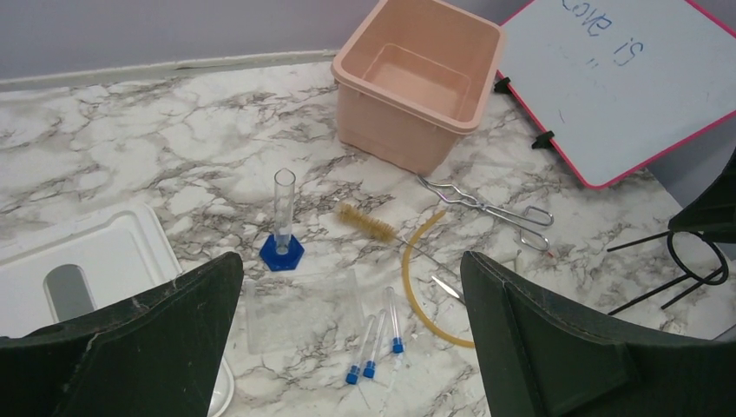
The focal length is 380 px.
(1) If the photo were rotated 180 degrees, would the long tan rubber tube at <456, 340> be to the right or left of the blue hexagonal cap at <282, 262>?
Solution: left
(2) Suppose the picture is reflected across a vertical line. Would the blue hexagonal cap at <282, 262> then sit to the right or left of the long tan rubber tube at <456, 340>?
Solution: right
(3) In a coordinate system for this image where y increases upward, would the long tan rubber tube at <456, 340> get a lower y value than the blue hexagonal cap at <282, 262>?
Solution: yes
